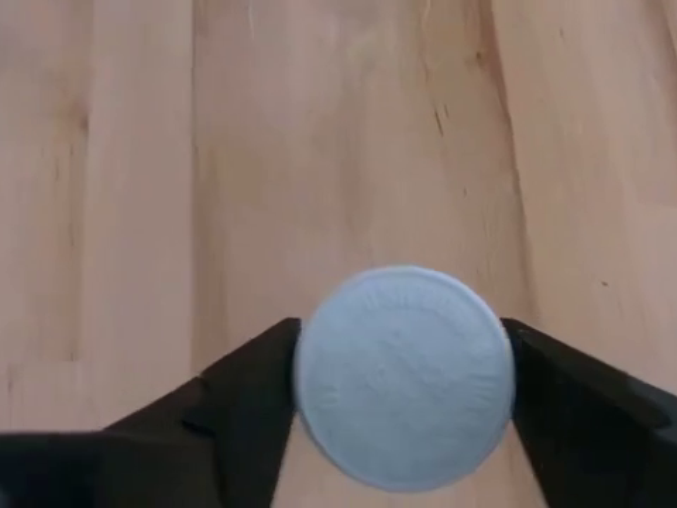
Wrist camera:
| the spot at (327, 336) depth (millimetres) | 89 |
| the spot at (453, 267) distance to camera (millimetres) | 184 |
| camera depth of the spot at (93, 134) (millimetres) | 204 |
